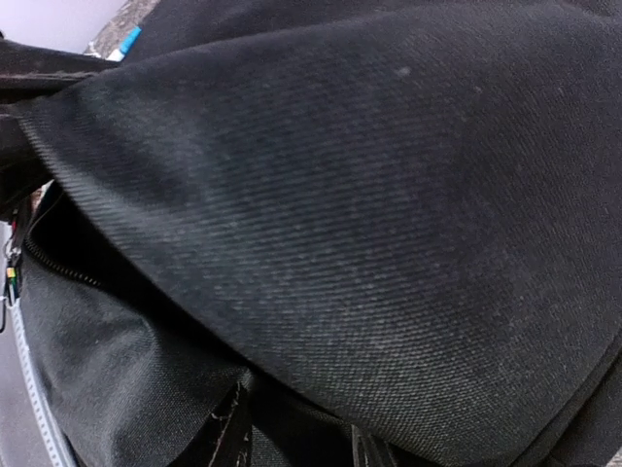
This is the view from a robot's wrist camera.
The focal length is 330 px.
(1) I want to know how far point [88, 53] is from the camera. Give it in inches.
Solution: The depth is 15.6in.
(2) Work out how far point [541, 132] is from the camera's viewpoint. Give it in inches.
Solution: I'd estimate 2.6in.
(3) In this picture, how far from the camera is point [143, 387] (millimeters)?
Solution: Its depth is about 88mm.
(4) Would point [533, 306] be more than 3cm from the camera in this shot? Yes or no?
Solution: Yes
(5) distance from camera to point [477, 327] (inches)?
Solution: Depth: 2.4in.
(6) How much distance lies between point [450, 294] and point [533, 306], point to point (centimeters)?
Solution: About 2.3cm, straight-line.
